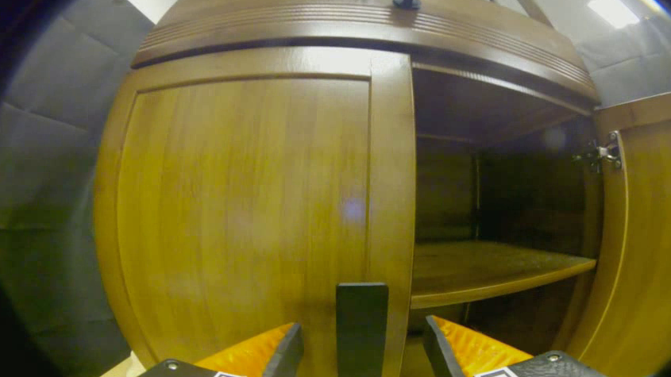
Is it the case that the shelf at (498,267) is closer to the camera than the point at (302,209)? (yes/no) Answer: No.
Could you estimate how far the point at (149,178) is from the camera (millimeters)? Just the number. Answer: 158
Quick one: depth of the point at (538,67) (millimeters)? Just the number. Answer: 193
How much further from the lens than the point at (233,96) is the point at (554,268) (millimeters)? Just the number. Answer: 31
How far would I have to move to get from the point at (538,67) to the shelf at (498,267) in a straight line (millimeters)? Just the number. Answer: 282
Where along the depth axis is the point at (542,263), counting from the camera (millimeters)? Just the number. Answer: 233
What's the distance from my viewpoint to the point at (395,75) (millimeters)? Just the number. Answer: 178
